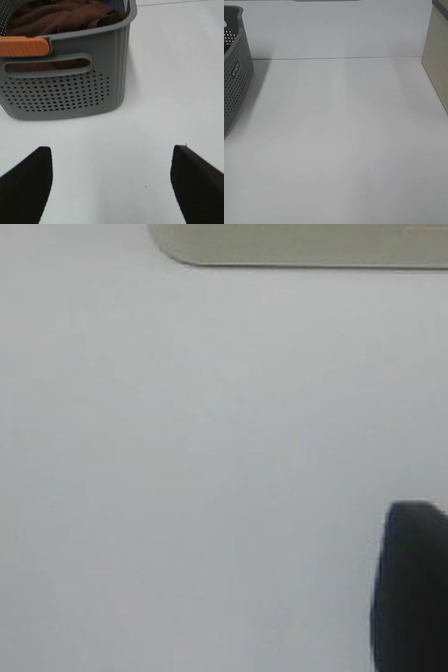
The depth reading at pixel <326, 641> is 380 millimetres.
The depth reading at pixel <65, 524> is 395 millimetres.
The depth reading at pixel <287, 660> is 375 millimetres.
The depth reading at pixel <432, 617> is 107 millimetres.
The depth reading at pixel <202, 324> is 451 millimetres.
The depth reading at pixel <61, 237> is 474 millimetres.
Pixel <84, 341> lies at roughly 440 millimetres from the camera.
